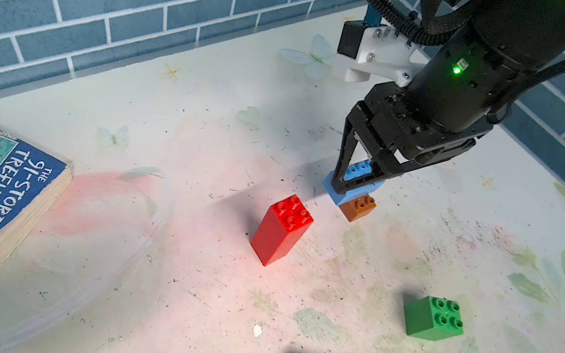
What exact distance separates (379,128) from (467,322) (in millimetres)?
259

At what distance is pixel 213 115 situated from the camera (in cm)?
45.7

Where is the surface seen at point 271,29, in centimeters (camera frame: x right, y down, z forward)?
(-3.0, -23.3, 61.0)

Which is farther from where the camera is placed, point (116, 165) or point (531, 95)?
point (531, 95)

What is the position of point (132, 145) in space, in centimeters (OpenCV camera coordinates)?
(-19.3, -3.8, 38.6)

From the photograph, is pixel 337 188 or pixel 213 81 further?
pixel 213 81

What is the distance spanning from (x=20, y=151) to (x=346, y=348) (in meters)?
0.406

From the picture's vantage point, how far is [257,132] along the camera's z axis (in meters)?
0.465

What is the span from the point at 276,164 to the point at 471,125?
209mm

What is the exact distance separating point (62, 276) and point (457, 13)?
0.376m

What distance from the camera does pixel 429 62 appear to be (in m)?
0.287

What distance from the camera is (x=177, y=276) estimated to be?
0.313 metres

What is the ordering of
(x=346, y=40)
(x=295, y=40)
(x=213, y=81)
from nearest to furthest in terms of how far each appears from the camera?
1. (x=346, y=40)
2. (x=213, y=81)
3. (x=295, y=40)

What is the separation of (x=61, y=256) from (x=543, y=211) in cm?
64.6

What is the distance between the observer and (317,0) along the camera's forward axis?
691 mm

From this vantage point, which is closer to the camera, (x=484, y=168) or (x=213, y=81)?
(x=213, y=81)

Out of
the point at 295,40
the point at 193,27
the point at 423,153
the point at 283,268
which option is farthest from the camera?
the point at 295,40

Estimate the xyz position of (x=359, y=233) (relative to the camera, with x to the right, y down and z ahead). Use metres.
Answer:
(0.089, 0.070, 0.423)

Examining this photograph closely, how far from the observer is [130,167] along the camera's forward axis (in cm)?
36.7

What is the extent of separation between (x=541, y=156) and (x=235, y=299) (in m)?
0.617

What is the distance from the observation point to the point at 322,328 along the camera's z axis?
338mm

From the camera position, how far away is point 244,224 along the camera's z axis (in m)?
0.376

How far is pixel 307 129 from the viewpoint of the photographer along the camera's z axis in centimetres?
49.8
